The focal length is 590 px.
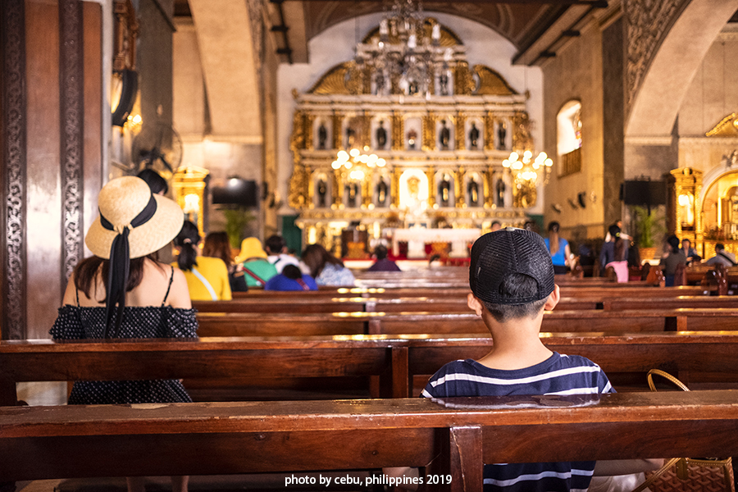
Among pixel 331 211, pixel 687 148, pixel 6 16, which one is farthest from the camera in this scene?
pixel 331 211

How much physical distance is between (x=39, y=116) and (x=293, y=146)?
12.2m

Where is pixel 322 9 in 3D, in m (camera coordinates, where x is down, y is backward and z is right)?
(-6.34, -15.87, -1.24)

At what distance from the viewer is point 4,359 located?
1.99 meters

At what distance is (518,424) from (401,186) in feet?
55.2

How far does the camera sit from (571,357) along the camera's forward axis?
52.7 inches

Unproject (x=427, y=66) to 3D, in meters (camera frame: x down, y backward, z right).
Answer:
(-3.30, -10.87, 1.08)

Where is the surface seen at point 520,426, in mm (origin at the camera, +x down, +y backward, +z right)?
(343, -1122, 287)

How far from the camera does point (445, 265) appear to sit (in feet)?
46.1

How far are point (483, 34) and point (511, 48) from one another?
0.95 meters

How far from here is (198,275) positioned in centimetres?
406

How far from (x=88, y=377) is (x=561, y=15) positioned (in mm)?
14432

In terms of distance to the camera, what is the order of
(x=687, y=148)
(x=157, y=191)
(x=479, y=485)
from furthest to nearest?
1. (x=687, y=148)
2. (x=157, y=191)
3. (x=479, y=485)

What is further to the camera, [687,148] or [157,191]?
[687,148]

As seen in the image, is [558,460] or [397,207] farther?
[397,207]

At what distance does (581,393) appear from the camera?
1.32 metres

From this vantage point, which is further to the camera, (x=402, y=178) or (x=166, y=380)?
(x=402, y=178)

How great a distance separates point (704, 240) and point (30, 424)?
14.3 metres

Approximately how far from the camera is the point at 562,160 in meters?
16.6

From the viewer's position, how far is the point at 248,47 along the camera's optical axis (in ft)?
35.2

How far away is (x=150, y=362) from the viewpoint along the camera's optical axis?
2045mm

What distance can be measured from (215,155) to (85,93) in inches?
315

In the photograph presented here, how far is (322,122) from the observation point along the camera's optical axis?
1755 centimetres
